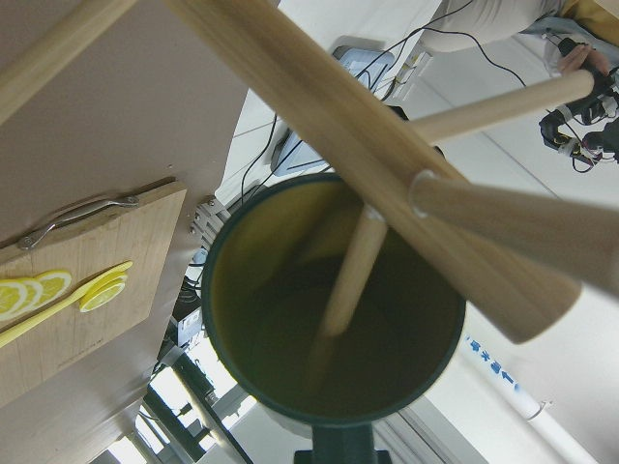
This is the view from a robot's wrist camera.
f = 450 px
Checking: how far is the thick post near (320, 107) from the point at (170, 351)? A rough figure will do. Looks like 52 in.
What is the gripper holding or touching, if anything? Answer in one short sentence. It seems to be holding a dark green mug.
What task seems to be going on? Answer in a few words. Hanging a mug on a rack
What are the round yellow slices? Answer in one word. Lemons
